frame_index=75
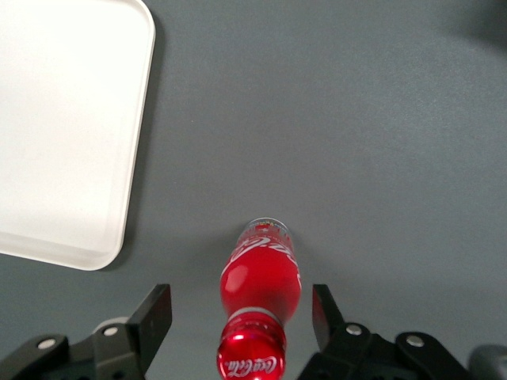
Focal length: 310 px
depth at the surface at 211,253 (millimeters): 306
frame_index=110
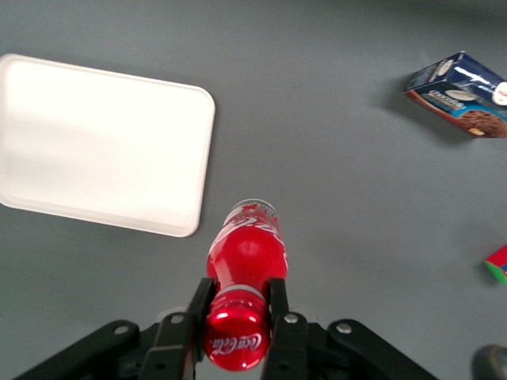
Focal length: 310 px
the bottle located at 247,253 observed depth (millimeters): 167
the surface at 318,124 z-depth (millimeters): 532
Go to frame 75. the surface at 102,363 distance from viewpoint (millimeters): 83
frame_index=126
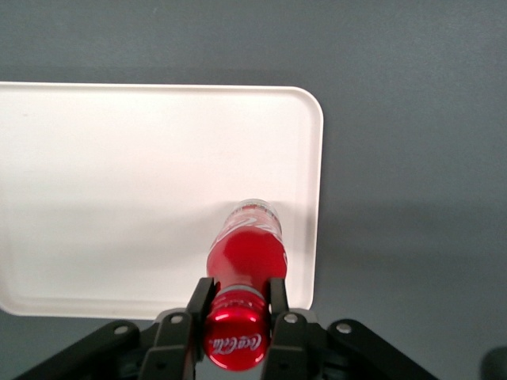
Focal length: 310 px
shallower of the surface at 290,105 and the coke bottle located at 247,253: coke bottle located at 247,253
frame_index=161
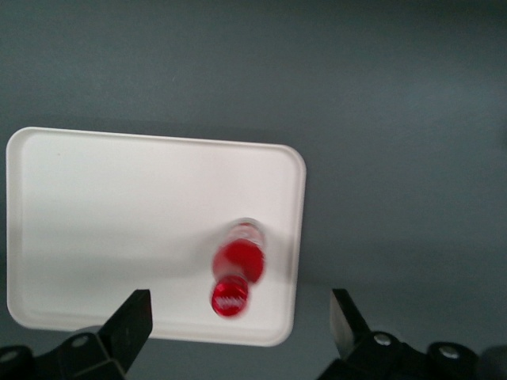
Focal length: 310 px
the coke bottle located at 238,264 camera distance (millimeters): 254
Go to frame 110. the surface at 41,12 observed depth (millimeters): 512
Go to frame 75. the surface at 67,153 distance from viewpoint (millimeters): 301
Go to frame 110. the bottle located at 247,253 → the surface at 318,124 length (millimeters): 410
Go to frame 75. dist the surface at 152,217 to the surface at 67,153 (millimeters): 106
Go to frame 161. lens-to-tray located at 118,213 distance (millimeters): 397
